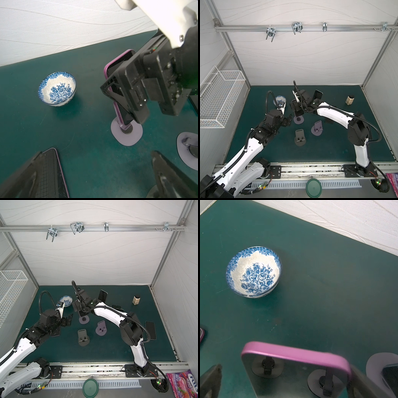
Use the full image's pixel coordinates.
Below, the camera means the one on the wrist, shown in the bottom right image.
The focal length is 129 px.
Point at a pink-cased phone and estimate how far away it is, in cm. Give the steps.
Location: (291, 377)
Edges: (249, 377), (341, 392)
Apparent size = √((341 − 249)² + (392 − 377)²) = 93 px
True size ≈ 6.9 cm
Depth = focal length × true size / apparent size = 129 × 6.9 / 93 = 9.6 cm
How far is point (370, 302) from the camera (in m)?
0.288
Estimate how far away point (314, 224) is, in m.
0.396
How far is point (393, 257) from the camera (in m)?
0.332
